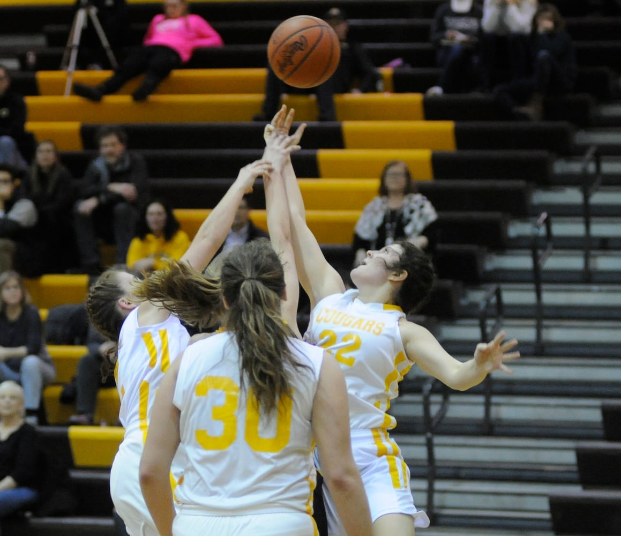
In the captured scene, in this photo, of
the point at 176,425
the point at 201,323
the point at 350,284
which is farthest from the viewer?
the point at 350,284

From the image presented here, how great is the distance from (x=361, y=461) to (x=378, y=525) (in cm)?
30

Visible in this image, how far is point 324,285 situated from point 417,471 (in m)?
5.17

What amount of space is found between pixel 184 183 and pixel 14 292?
2723mm

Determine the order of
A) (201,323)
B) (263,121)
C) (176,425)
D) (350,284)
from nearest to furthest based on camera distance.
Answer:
(176,425), (201,323), (350,284), (263,121)

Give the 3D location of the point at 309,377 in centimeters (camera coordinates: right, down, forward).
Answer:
(0, 28, 541)

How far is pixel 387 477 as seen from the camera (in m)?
7.02

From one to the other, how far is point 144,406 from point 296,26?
3425mm

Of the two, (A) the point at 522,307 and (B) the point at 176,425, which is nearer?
(B) the point at 176,425

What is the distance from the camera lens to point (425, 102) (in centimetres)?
1658

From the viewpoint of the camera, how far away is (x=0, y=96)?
55.4 ft

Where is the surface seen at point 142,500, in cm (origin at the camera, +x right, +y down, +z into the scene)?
(-56, 77, 690)

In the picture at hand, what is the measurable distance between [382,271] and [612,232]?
764cm

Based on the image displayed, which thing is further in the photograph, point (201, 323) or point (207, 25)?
point (207, 25)

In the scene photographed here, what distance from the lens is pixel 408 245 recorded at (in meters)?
7.54

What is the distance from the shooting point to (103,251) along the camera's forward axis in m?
16.1

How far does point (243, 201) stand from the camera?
13.8 m

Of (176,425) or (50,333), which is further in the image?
(50,333)

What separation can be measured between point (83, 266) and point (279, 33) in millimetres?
6231

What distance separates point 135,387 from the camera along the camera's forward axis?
272 inches

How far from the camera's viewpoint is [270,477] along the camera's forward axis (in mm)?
5339

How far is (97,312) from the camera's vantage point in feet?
23.8

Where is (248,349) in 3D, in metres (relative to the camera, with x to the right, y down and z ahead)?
(-0.16, 0.21, 5.39)
